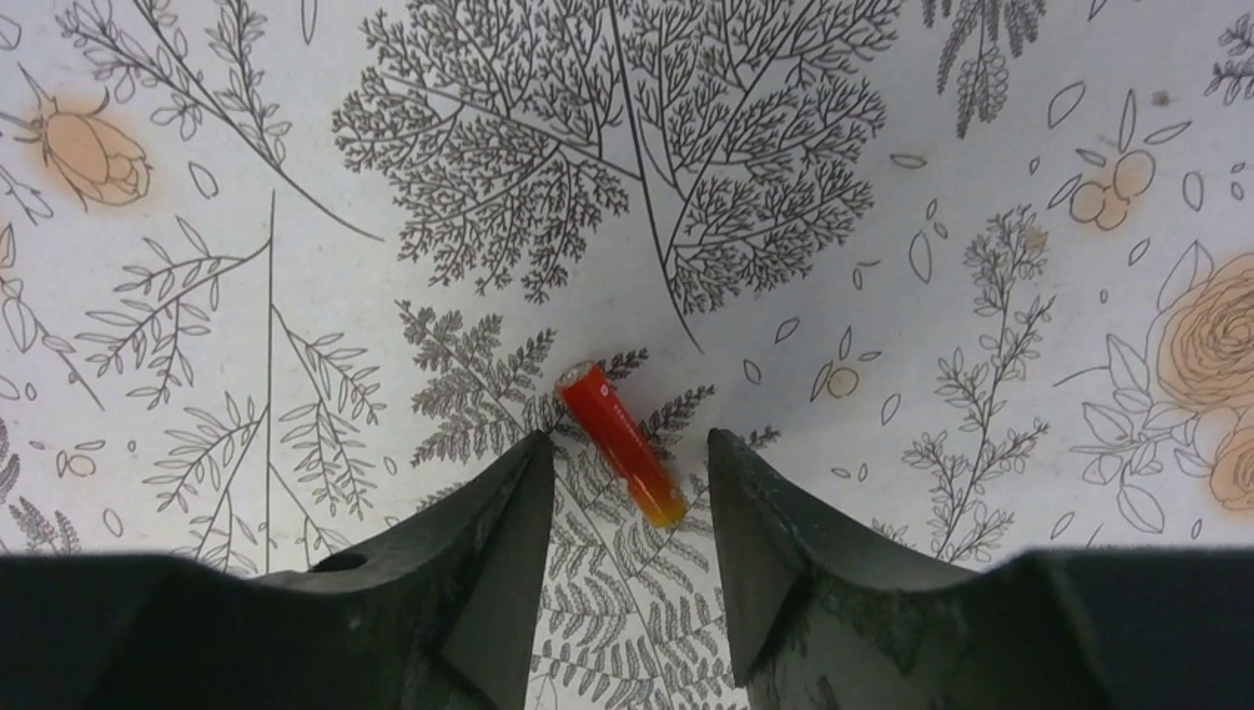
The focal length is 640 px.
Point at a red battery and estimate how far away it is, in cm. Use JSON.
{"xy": [586, 391], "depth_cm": 14.1}
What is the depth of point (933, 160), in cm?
12.9
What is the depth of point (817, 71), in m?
0.121
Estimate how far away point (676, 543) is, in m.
0.164
